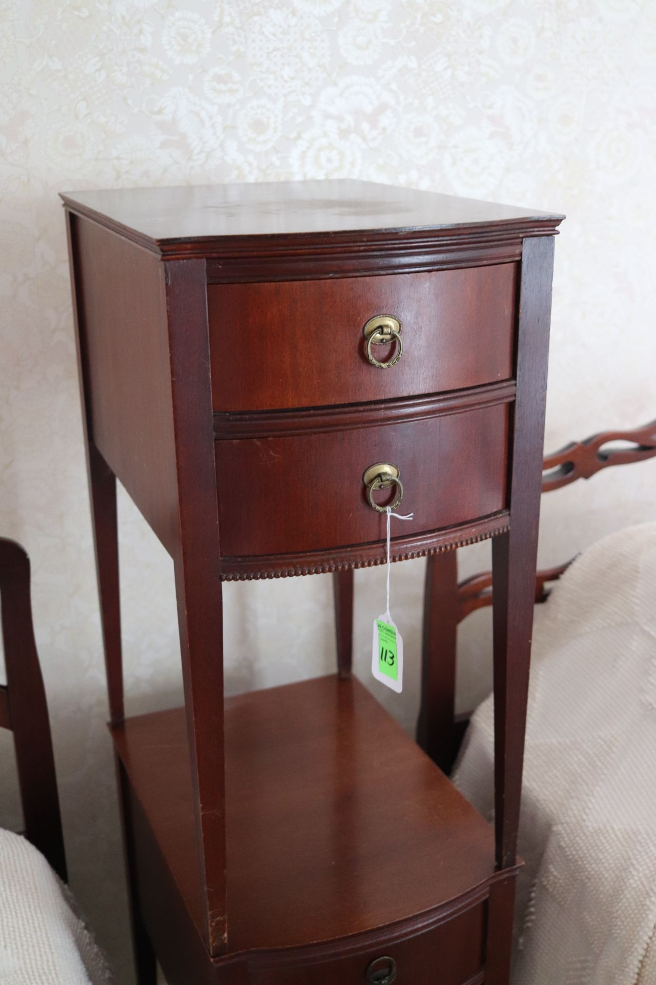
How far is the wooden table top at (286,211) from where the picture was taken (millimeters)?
That's 1303 millimeters.
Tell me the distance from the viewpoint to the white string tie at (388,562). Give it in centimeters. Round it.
Looks like 127 centimeters.
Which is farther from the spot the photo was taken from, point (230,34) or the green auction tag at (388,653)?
Probably point (230,34).
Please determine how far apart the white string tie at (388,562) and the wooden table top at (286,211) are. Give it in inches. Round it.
The distance is about 13 inches.
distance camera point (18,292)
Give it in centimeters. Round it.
Roughly 161 centimeters from the viewpoint.
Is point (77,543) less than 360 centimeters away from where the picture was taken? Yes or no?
yes
